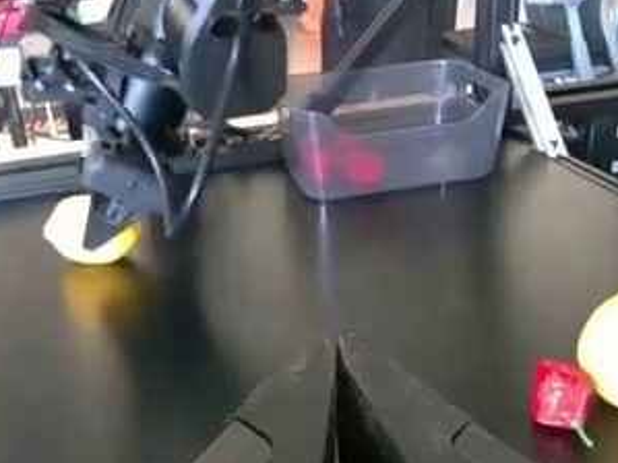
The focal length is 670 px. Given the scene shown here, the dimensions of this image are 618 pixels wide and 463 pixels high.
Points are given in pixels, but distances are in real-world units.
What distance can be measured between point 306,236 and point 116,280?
14.8cm

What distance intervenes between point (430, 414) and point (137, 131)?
14.26 inches

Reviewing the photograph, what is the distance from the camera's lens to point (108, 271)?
0.489 metres

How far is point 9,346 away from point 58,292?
0.065 m

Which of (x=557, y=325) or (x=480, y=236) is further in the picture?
(x=480, y=236)

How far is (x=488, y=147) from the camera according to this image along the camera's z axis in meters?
0.595

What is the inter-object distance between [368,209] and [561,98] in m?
0.340

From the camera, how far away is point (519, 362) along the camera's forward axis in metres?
0.365

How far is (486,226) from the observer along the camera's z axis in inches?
20.57

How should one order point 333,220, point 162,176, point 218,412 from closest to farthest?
point 218,412
point 162,176
point 333,220

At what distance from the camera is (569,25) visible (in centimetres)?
223.4

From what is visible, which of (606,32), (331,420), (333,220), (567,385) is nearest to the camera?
(331,420)

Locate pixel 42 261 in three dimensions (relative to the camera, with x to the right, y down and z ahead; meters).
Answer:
(-0.207, 0.023, 0.509)

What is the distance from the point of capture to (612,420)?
321mm

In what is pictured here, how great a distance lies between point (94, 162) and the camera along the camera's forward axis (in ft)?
1.278

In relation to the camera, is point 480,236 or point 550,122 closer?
point 480,236

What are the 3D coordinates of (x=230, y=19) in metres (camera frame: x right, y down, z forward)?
(-0.041, -0.110, 0.350)

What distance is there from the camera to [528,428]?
318mm

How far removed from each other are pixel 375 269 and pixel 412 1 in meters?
0.327

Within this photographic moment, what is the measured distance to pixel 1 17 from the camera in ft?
5.386

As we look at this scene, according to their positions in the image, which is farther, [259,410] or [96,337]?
[96,337]

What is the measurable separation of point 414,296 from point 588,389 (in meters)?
0.142

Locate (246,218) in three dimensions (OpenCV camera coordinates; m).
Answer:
(-0.053, -0.011, 0.561)
